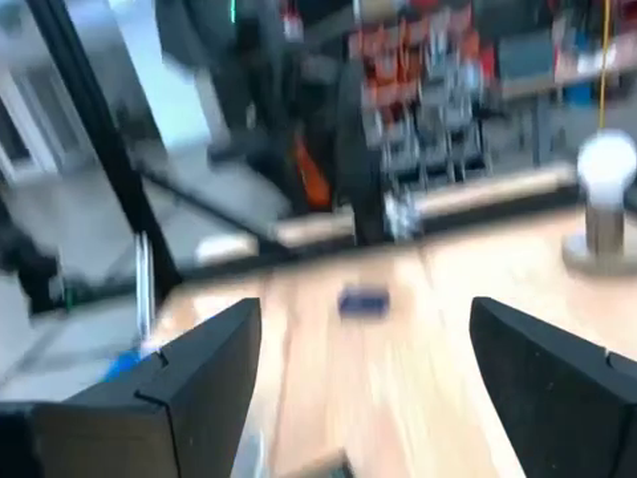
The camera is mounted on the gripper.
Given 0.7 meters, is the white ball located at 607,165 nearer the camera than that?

yes

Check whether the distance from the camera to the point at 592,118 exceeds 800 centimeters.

no

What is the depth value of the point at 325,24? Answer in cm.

57.9 centimeters.

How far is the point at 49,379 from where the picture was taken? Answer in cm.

Maybe 215.5 centimeters.

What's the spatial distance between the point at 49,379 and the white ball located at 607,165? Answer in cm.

250.6 centimeters or so.

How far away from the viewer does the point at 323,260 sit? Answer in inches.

It's 28.3 inches away.

